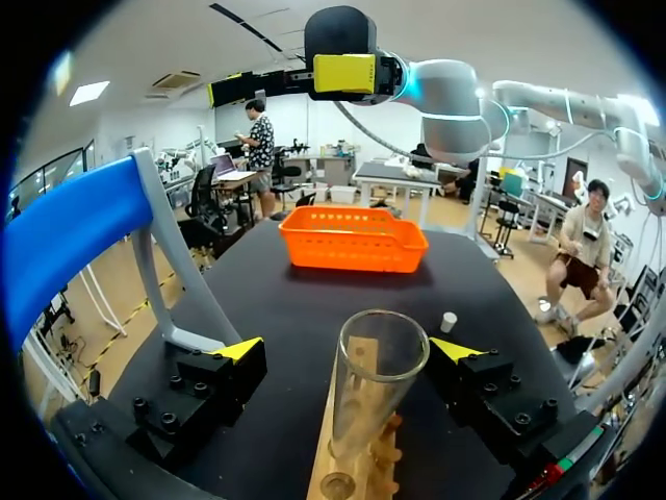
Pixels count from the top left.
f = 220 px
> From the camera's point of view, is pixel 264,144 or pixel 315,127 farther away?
Pixel 315,127.
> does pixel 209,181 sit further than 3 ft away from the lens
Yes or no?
Yes.
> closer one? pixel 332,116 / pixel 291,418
Pixel 291,418.
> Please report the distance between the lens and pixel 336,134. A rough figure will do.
~15 ft.
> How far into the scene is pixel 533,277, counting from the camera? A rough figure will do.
~6 ft.
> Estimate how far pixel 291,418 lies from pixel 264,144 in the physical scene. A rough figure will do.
~9 ft.
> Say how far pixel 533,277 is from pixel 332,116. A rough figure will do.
~16 ft.
